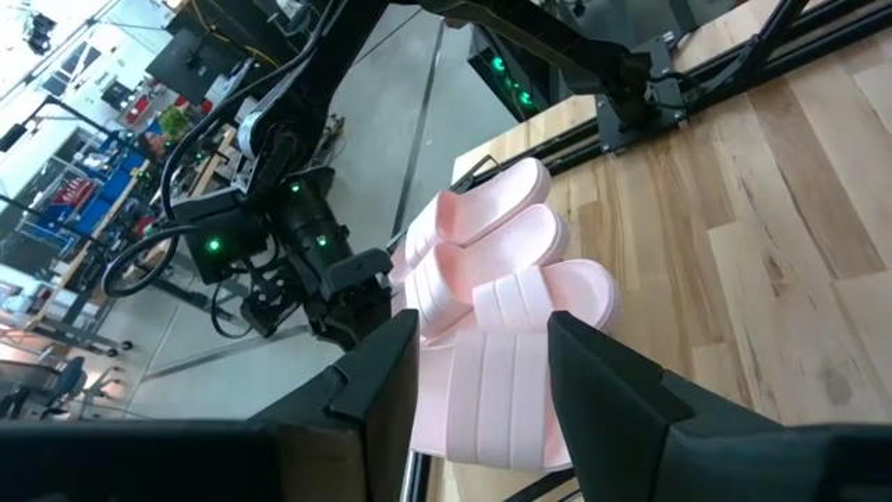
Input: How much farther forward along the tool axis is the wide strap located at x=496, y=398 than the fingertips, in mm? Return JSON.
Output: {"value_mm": 184}
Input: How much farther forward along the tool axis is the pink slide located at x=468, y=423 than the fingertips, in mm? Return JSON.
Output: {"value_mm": 177}
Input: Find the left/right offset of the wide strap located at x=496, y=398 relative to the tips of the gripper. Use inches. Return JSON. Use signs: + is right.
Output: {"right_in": 1.0}
